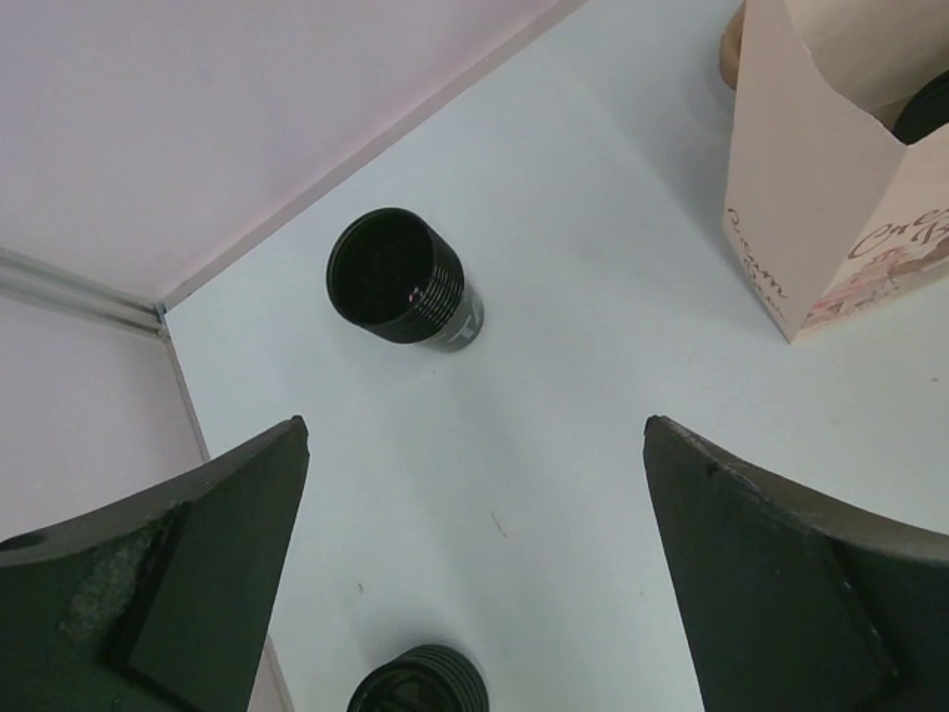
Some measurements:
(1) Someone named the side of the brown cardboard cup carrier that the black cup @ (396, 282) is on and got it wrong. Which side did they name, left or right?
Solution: right
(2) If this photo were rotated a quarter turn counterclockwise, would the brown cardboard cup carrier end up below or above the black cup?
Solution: above
